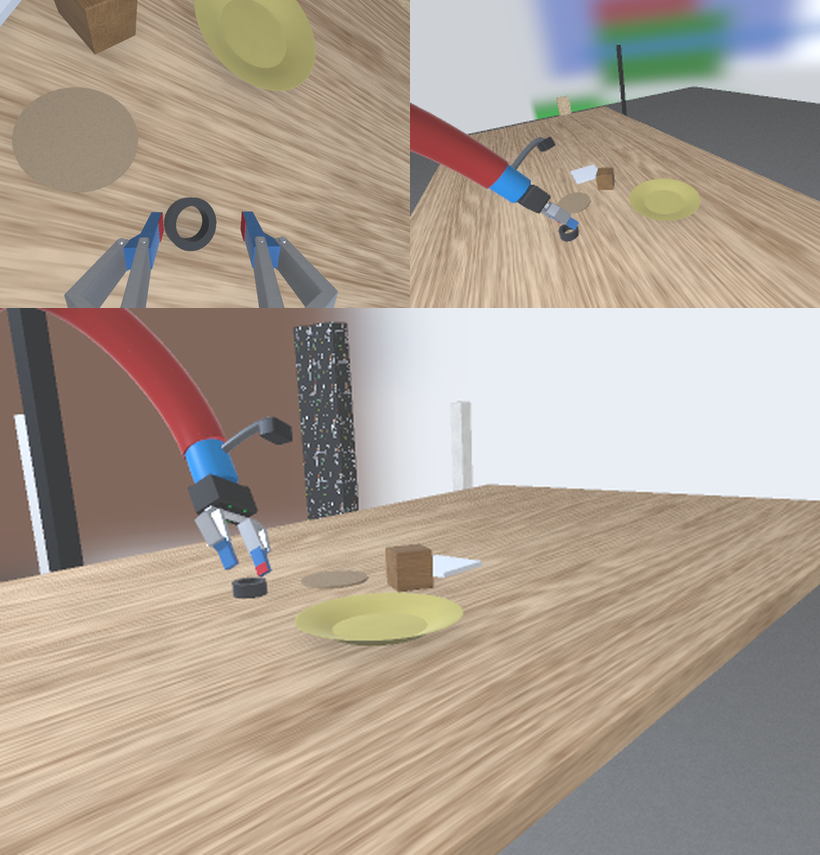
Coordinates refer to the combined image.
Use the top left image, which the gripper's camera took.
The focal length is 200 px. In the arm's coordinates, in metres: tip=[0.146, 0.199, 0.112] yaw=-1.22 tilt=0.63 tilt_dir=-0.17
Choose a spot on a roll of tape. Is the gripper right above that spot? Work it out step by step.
Roll of tape: at (205, 229)
Spot straight below the gripper: (190, 217)
Gap right in the picture ≈ 0.011 m
Gap up in the picture ≈ -0.010 m
Picture right, in the arm's axes = (cos(yaw), sin(yaw)) = (cos(-1.22), sin(-1.22)) = (0.344, -0.939)
Picture up, in the arm's axes = (-sin(yaw), cos(yaw)) = (0.939, 0.344)
Move = gap right · picture right + gap up · picture up = 0.011 · (0.344, -0.939) + (-0.010) · (0.939, 0.344) = (-0.006, -0.014) m
New position = tip + move = (0.146, 0.199) + (-0.006, -0.014) = (0.140, 0.185) m
Distance to move = √((-0.006)² + (-0.014)²) = 0.015 m
Lined up (within 0.02 m)? 0.015 < 0.02, so yes
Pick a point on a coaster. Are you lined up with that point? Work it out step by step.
Coaster: at (75, 139)
Spot straight below the gripper: (190, 217)
Gap right in the picture ≈ -0.109 m
Gap up in the picture ≈ 0.071 m
Picture right, in the arm's axes = (cos(yaw), sin(yaw)) = (cos(-1.22), sin(-1.22)) = (0.344, -0.939)
Picture up, in the arm's axes = (-sin(yaw), cos(yaw)) = (0.939, 0.344)
Move = gap right · picture right + gap up · picture up = -0.109 · (0.344, -0.939) + 0.071 · (0.939, 0.344) = (0.029, 0.127) m
New position = tip + move = (0.146, 0.199) + (0.029, 0.127) = (0.175, 0.326) m
Distance to move = √(0.029² + 0.127²) = 0.130 m
Lined up (within 0.02 m)? 0.130 ≥ 0.02, so no
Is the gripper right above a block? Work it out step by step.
Block: at (100, 20)
Spot straight below the gripper: (190, 217)
Gap right in the picture ≈ -0.095 m
Gap up in the picture ≈ 0.169 m
Picture right, in the arm's axes = (cos(yaw), sin(yaw)) = (cos(-1.22), sin(-1.22)) = (0.344, -0.939)
Picture up, in the arm's axes = (-sin(yaw), cos(yaw)) = (0.939, 0.344)
Move = gap right · picture right + gap up · picture up = -0.095 · (0.344, -0.939) + 0.169 · (0.939, 0.344) = (0.126, 0.147) m
New position = tip + move = (0.146, 0.199) + (0.126, 0.147) = (0.272, 0.346) m
Distance to move = √(0.126² + 0.147²) = 0.194 m
Lined up (within 0.02 m)? 0.194 ≥ 0.02, so no
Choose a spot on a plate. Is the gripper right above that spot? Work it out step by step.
Plate: at (259, 40)
Spot straight below the gripper: (190, 217)
Gap right in the picture ≈ 0.098 m
Gap up in the picture ≈ 0.238 m
Picture right, in the arm's axes = (cos(yaw), sin(yaw)) = (cos(-1.22), sin(-1.22)) = (0.344, -0.939)
Picture up, in the arm's axes = (-sin(yaw), cos(yaw)) = (0.939, 0.344)
Move = gap right · picture right + gap up · picture up = 0.098 · (0.344, -0.939) + 0.238 · (0.939, 0.344) = (0.257, -0.010) m
New position = tip + move = (0.146, 0.199) + (0.257, -0.010) = (0.403, 0.189) m
Distance to move = √(0.257² + (-0.010)²) = 0.257 m
Lined up (within 0.02 m)? 0.257 ≥ 0.02, so no
